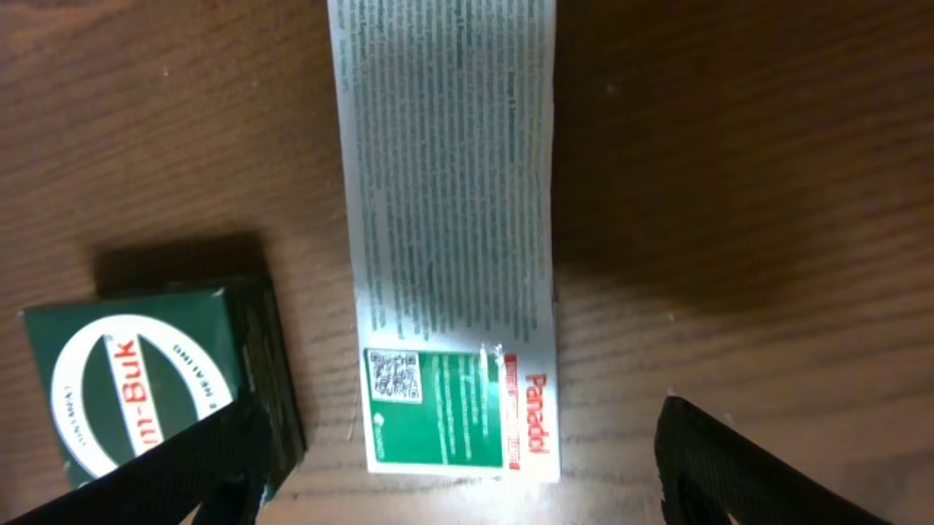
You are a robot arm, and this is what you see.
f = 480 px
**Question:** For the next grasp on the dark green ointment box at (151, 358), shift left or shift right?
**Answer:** left

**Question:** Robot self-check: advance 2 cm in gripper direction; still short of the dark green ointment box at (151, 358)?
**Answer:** yes

